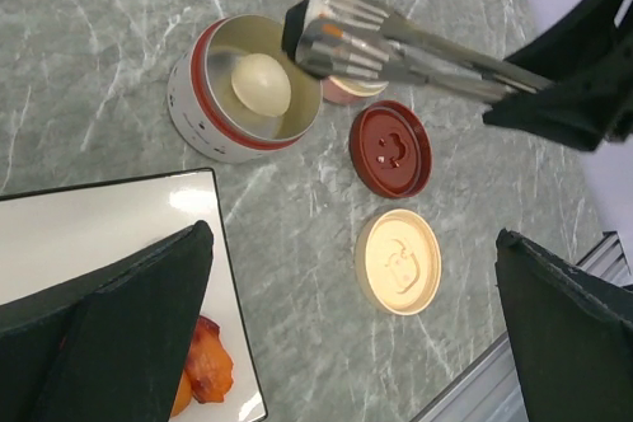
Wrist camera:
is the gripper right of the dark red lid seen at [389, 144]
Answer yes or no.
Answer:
No
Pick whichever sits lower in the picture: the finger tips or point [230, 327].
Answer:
Point [230, 327]
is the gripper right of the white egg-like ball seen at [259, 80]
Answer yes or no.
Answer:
Yes
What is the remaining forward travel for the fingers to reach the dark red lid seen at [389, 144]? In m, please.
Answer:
0.327
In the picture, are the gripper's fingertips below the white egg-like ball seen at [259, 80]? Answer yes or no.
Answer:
Yes
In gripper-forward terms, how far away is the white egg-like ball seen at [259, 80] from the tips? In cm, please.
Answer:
25.9
